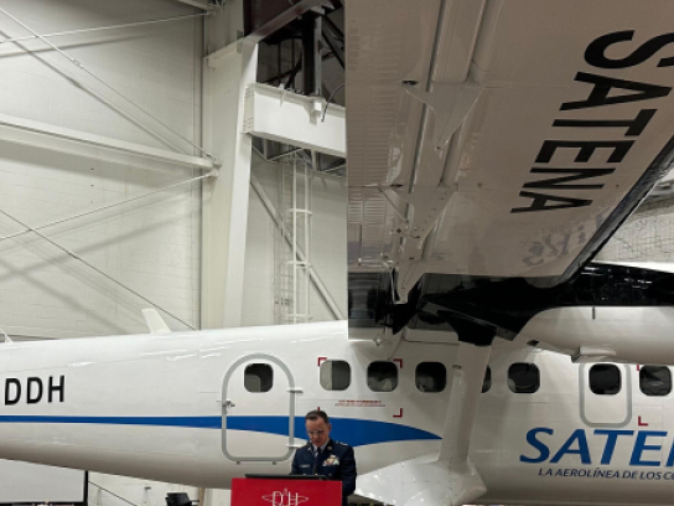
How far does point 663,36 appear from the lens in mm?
4436

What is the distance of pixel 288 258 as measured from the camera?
21359mm

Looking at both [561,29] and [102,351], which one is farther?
[102,351]

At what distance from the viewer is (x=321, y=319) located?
845 inches

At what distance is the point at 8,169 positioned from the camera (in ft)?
57.5

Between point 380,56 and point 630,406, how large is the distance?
6997 mm

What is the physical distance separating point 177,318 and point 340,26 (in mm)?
7829

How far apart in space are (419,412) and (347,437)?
804 millimetres

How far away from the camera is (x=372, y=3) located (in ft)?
13.4

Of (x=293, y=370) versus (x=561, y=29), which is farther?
(x=293, y=370)

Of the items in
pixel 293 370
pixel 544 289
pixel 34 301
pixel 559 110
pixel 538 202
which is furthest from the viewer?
pixel 34 301

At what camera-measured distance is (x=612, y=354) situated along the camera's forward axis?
29.1 ft

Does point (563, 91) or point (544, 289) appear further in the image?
point (544, 289)

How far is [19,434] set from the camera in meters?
9.87

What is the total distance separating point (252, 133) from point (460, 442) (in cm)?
1087

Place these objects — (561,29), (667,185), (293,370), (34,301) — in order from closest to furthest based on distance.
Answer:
(561,29) < (293,370) < (34,301) < (667,185)

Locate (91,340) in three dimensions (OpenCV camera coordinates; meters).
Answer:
(-2.64, 0.94, 10.27)

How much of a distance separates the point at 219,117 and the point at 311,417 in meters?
13.9

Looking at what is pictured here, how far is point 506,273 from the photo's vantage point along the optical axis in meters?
7.97

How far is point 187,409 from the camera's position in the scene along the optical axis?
9.99 metres

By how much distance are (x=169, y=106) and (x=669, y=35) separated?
53.7 feet

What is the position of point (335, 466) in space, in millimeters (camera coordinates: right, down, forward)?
(-14, 1528, 6850)

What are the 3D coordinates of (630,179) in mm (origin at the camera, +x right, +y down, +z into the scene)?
(1796, -447, 6040)
